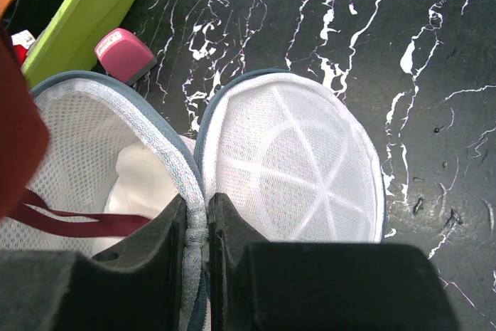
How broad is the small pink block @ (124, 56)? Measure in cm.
5.2 centimetres.

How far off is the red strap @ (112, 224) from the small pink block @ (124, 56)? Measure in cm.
16.3 centimetres.

